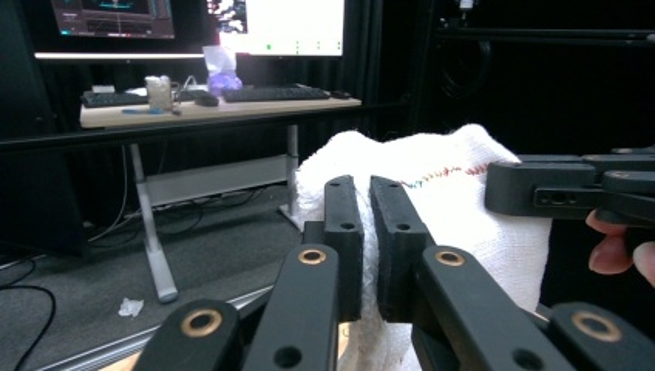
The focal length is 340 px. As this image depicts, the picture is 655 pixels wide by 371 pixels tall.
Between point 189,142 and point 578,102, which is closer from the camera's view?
point 578,102

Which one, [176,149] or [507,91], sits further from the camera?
[176,149]

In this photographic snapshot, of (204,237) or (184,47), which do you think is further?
(204,237)

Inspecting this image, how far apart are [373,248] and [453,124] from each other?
1.42 m

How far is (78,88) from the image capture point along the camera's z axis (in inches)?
61.62

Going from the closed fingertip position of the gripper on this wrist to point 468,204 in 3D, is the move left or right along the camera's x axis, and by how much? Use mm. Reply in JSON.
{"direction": "right", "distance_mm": 55}

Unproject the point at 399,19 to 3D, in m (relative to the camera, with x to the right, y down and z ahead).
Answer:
(0.311, -0.725, 1.454)

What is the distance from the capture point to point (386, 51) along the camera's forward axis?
1.55 metres

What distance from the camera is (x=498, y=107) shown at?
1.22 m

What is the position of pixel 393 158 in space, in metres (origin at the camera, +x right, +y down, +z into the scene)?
(0.029, -0.012, 0.150)

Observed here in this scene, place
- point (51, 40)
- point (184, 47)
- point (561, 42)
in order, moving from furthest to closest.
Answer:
point (184, 47), point (51, 40), point (561, 42)

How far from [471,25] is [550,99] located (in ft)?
1.36

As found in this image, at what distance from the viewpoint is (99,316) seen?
1236 millimetres

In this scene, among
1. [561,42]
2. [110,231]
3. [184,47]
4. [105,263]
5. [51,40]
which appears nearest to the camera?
[561,42]

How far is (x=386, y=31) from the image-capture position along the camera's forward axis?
1.53 metres

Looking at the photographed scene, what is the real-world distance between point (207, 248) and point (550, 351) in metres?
1.75

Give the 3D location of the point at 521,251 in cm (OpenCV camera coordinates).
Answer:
(9.0, 3.0, 15.5)

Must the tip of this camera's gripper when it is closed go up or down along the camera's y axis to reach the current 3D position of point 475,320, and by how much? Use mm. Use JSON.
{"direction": "down", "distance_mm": 20}

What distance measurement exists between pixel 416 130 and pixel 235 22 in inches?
34.80

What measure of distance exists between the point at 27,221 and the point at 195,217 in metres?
0.74

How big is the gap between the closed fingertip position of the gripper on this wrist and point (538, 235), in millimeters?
104

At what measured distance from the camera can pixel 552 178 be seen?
0.14m

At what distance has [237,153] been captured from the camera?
2.03m

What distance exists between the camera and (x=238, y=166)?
5.536ft

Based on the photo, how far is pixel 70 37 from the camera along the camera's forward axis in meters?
1.18

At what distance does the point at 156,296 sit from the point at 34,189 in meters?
0.61

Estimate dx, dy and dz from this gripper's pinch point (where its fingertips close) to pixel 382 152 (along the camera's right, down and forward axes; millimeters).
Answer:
(15, -17, 40)
